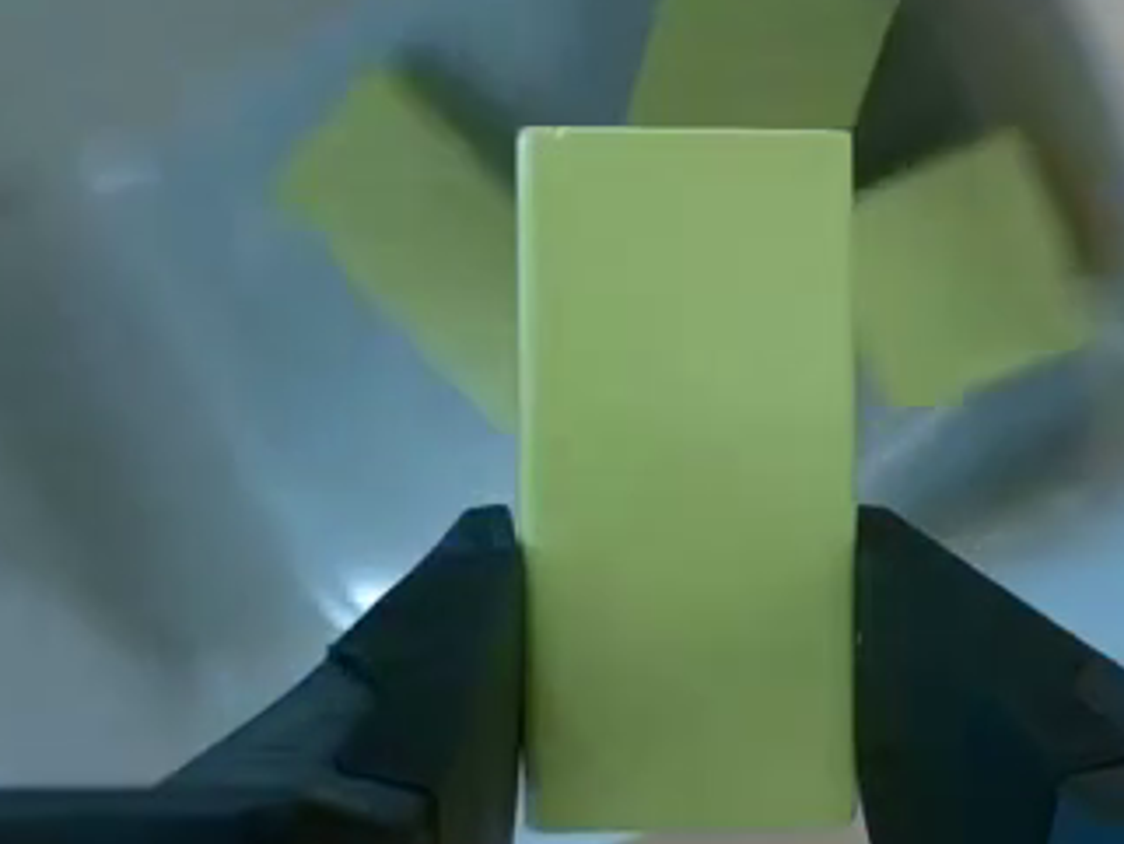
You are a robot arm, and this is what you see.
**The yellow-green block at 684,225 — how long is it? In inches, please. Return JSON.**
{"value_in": 2.3}

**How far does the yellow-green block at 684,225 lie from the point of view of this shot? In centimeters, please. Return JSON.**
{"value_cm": 9.8}

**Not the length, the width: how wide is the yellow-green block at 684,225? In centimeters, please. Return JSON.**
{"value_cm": 2.8}

